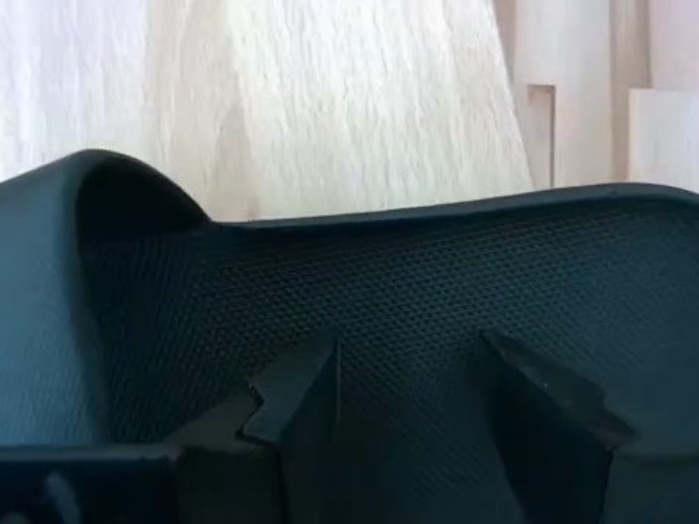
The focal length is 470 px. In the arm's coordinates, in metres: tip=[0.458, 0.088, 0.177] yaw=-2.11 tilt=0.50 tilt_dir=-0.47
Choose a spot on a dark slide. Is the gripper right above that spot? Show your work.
Dark slide: at (48, 291)
Where the gripper would land: (411, 348)
Gap right in the image ~ -0.065 m
Gap up in the image ~ 0.011 m
Image right, in the arm's axes = (cos(yaw), sin(yaw)) = (cos(-2.11), sin(-2.11)) = (-0.513, -0.858)
Image up, in the arm's axes = (-sin(yaw), cos(yaw)) = (0.858, -0.513)
Move = gap right * image right + gap up * image up = -0.065 * (-0.513, -0.858) + 0.011 * (0.858, -0.513) = (0.043, 0.050) m
Target = tip + move = (0.458, 0.088) + (0.043, 0.050) = (0.501, 0.138) m
Length of the move = sqrt(0.043**2 + 0.050**2) = 0.066 m
Lined up (within 0.02 m)? 0.066 >= 0.02, so no
